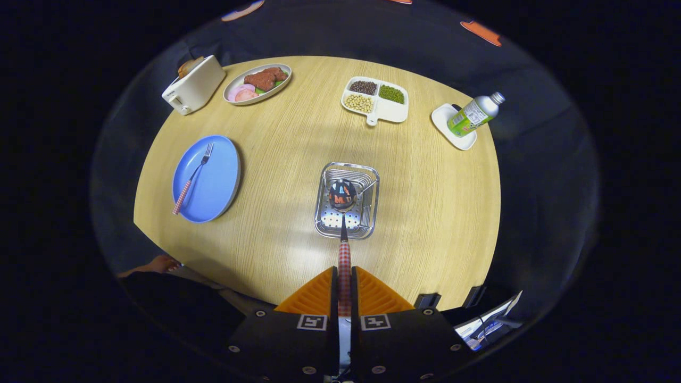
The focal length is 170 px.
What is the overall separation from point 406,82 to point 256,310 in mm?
601

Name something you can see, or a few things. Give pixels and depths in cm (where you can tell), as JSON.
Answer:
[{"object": "blue plate", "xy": [213, 183], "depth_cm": 28.9}, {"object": "white toaster", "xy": [193, 85]}, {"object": "bottle", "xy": [475, 113], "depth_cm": 23.9}, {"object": "spoon", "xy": [342, 207], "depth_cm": 27.4}, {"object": "wire cutlery holder", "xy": [367, 175]}, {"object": "fork", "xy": [188, 184]}]

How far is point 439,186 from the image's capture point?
32.5 centimetres

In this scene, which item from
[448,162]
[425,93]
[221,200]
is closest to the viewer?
[221,200]

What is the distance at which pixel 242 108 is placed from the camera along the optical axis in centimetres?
33.0

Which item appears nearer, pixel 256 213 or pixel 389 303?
pixel 389 303

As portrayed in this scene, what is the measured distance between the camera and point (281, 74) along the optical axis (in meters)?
0.33

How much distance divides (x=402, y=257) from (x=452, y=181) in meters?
0.22

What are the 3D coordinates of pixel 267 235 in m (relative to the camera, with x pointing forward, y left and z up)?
(0.289, 0.140, -0.078)

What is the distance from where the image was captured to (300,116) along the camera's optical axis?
13.14 inches

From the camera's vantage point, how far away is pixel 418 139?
0.34 m

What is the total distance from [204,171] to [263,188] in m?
0.17

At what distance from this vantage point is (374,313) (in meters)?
0.07

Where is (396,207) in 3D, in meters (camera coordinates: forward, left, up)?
(0.311, -0.097, -0.020)

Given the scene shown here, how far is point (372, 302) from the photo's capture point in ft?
0.28

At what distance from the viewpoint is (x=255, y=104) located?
33.4cm

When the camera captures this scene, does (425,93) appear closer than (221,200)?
No

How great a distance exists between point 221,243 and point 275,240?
0.426 ft
